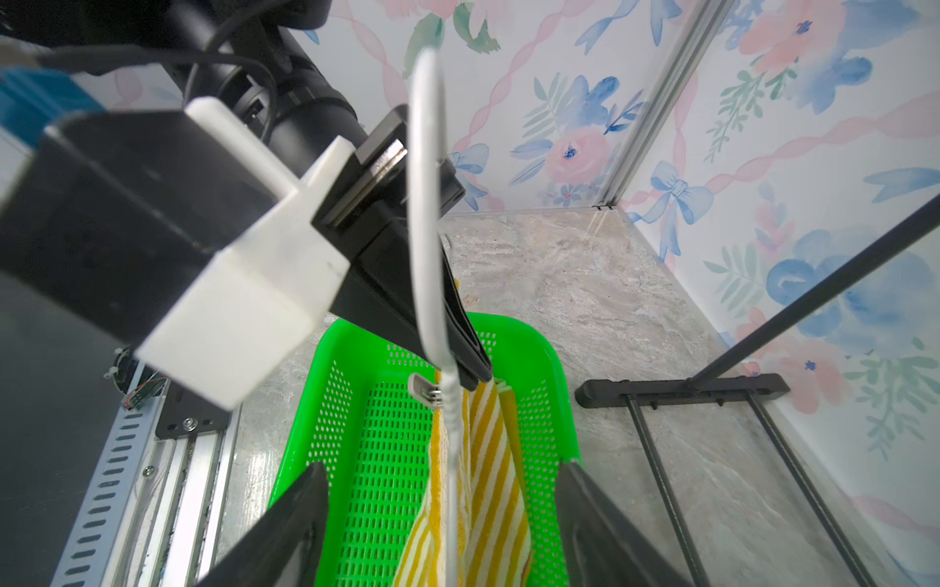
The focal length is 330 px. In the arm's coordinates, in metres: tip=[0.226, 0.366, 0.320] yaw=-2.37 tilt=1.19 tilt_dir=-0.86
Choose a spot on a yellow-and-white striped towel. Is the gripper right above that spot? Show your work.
Yellow-and-white striped towel: pixel (488, 458)
Spot straight below the gripper: (410, 563)
Offset right in the image ≈ 0.070 m
Offset up in the image ≈ 0.077 m
Image right, in the arm's axes = (cos(yaw), sin(yaw)) = (cos(-2.37), sin(-2.37)) = (-0.717, -0.697)
Image up, in the arm's axes = (-sin(yaw), cos(yaw)) = (0.697, -0.717)
Move = offset right × image right + offset up × image up = 0.070 × (-0.717, -0.697) + 0.077 × (0.697, -0.717) = (0.003, -0.104) m
Target = tip + move = (0.226, 0.366) + (0.003, -0.104) = (0.229, 0.262) m
Length of the move = √(0.003² + (-0.104)²) = 0.104 m
Lined up (within 0.02 m)? 0.104 ≥ 0.02, so no
